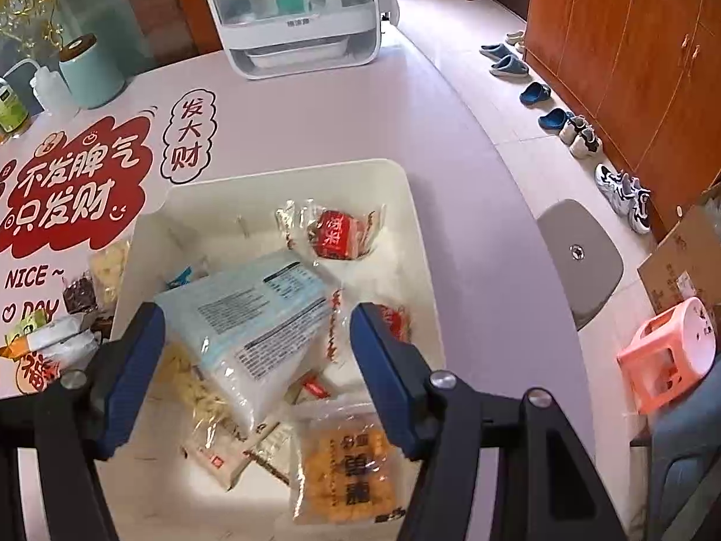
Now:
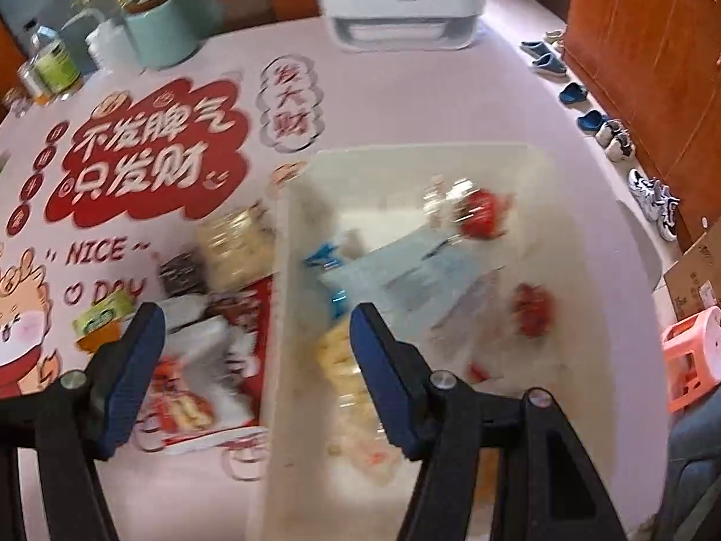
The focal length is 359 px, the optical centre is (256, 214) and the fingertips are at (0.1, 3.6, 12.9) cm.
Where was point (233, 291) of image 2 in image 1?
[110, 310]
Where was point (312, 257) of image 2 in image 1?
[175, 280]
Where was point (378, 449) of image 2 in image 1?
[216, 453]
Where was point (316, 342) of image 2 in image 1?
[168, 355]
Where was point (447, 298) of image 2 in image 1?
[272, 318]
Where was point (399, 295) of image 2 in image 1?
[215, 316]
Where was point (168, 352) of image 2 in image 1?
[55, 358]
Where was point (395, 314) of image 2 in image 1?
[208, 332]
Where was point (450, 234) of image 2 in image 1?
[305, 255]
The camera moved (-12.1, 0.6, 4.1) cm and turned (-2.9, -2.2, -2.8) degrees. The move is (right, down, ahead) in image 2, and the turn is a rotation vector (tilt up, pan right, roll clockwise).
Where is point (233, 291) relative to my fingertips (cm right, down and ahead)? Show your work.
In image 1: (110, 310)
Lens distortion: too large to triangulate
Depth by eye ≈ 32.8 cm
Right of the camera ≈ -2.1 cm
Down from the camera ≈ 7.2 cm
From the fingertips = (right, down, depth) − fingertips = (-2.1, 7.2, 32.8) − (0.1, 3.6, 12.9) = (-2.2, 3.6, 19.9) cm
Between the fingers? no
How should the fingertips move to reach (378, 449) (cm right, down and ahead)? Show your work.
In image 1: (216, 453)
Lens distortion: too large to triangulate
Depth by eye ≈ 21.4 cm
Right of the camera ≈ 9.1 cm
Down from the camera ≈ 17.5 cm
From the fingertips = (right, down, depth) − fingertips = (9.1, 17.5, 21.4) − (0.1, 3.6, 12.9) = (9.0, 13.9, 8.5) cm
Between the fingers? no
